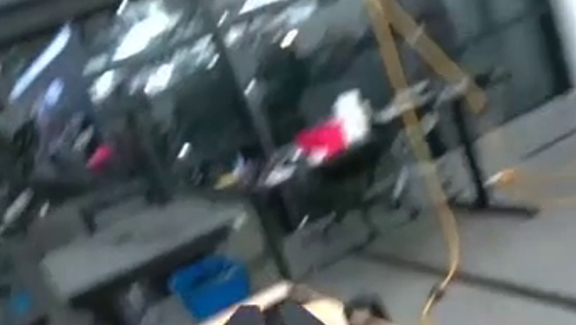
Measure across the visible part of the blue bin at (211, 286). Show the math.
True size ≈ 44.7 cm
Opposite edges: (182, 299), (246, 267)
Size in pixels = √((246 - 182)² + (299 - 267)²) = 72 px
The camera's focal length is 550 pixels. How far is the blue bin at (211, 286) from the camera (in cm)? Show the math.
Distance from the camera = focal length × true size / size in pixels = 550 × 44.7 / 72 = 341.5 cm
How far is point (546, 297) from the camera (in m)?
2.293
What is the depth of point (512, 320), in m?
2.246
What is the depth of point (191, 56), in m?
3.721
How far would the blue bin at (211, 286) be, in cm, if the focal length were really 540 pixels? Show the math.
Distance from the camera = focal length × true size / size in pixels = 540 × 44.7 / 72 = 335.2 cm
